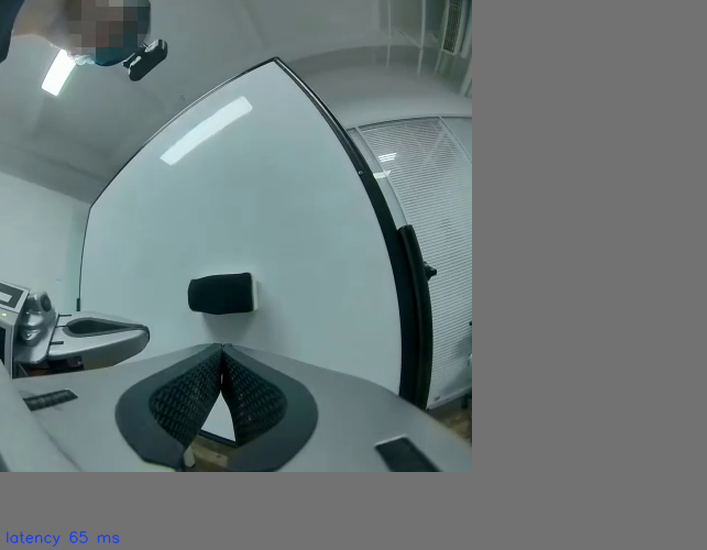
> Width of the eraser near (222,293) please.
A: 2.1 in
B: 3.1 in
A
